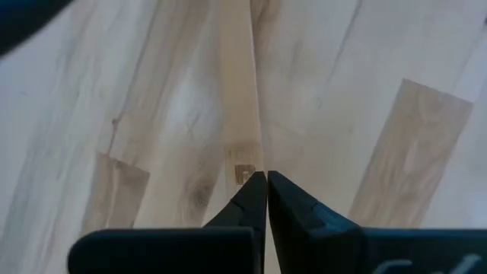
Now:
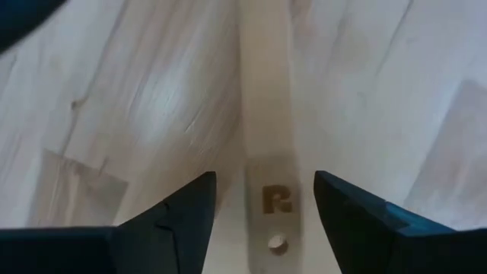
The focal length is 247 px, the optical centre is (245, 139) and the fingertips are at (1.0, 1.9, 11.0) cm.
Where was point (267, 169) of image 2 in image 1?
[238, 153]
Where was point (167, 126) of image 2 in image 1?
[175, 131]
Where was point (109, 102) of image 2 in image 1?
[136, 117]
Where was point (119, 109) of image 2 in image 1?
[143, 122]
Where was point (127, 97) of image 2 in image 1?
[148, 113]
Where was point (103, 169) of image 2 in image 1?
[134, 164]
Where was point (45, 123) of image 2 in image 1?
[96, 134]
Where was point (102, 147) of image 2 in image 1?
[133, 149]
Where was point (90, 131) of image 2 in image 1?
[125, 138]
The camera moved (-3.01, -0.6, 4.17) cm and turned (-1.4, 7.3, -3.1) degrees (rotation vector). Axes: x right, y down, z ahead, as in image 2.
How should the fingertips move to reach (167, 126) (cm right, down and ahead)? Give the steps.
Same point in image 1: (175, 131)
Lens distortion: small
Corrected for the turn = (175, 131) rotated by (1.4, -7.3, 3.1) degrees = (140, 120)
Shift in x = 140 - 167 = -27 px
Pixels from centre = 140 - 245 = -105 px
Depth = (focal length * move right - pixels from centre * move ahead) / shift = (247 * (-3.01) - (-105) * 4.17) / (-27) = (-743.47 - (-437.85)) / (-27) = -305.62 / (-27) = 11.3 cm
Right of the camera = (x - centre x) * depth / focal length = (167 - 245) * 11.3 / 247 = -3.6 cm
Down from the camera = (y - centre y) * depth / focal length = (126 - 139) * 11.3 / 247 = -0.6 cm
From the fingertips = (right, down, depth) - fingertips = (-3.6, -0.6, 11.3) - (1.0, 1.9, 11.0) = (-4.6, -2.5, 0.3) cm
Would the fingertips close on that exact spot? no
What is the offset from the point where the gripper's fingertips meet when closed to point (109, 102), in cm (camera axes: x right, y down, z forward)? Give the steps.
Same point in image 1: (136, 117)
Lens distortion: small
Corrected for the turn = (136, 117) rotated by (1.4, -7.3, 3.1) degrees = (97, 102)
Shift in x = 97 - 109 = -12 px
Pixels from centre = 97 - 245 = -148 px
Depth = (focal length * move right - pixels from centre * move ahead) / shift = (247 * (-3.01) - (-148) * 4.17) / (-12) = (-743.47 - (-617.16)) / (-12) = -126.31 / (-12) = 10.5 cm
Right of the camera = (x - centre x) * depth / focal length = (109 - 245) * 10.5 / 247 = -5.8 cm
Down from the camera = (y - centre y) * depth / focal length = (102 - 139) * 10.5 / 247 = -1.6 cm
From the fingertips = (right, down, depth) - fingertips = (-5.8, -1.6, 10.5) - (1.0, 1.9, 11.0) = (-6.8, -3.5, -0.5) cm
Would the fingertips close on that exact spot? no
